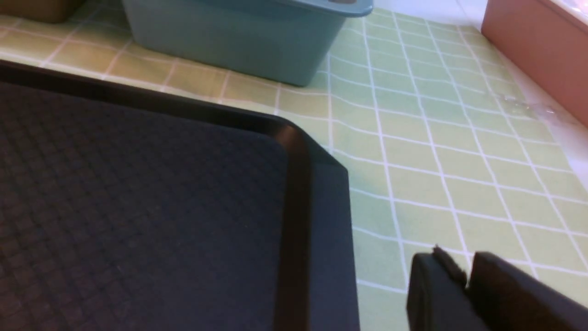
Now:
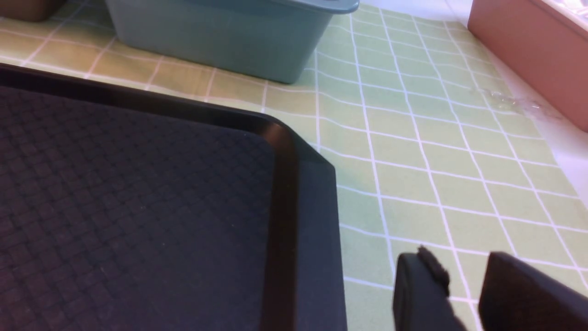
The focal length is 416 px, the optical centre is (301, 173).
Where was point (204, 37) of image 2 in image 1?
[220, 39]
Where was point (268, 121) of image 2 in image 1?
[281, 123]
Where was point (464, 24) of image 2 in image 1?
[477, 28]
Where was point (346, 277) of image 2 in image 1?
[359, 280]
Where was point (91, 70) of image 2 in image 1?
[108, 71]
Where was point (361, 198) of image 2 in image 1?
[373, 201]
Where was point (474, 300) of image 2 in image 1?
hidden
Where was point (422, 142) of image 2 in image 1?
[435, 146]
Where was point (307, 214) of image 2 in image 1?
[321, 216]
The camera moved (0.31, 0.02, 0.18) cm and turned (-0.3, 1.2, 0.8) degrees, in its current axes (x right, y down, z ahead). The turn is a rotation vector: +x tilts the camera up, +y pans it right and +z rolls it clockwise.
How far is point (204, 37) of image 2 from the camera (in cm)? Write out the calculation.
Match in image 1: (220, 39)
Lens distortion: small
Corrected for the turn = (220, 39) rotated by (0.3, -1.2, -0.8) degrees = (209, 37)
Disparity in x = 209 - 204 = 5 px, too small to triangulate
Depth by eye ~ 32.4 cm
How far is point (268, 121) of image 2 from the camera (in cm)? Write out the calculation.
Match in image 1: (281, 123)
Lens distortion: small
Corrected for the turn = (281, 123) rotated by (0.3, -1.2, -0.8) degrees = (272, 121)
Disparity in x = 272 - 268 = 4 px, too small to triangulate
Depth by eye ~ 30.1 cm
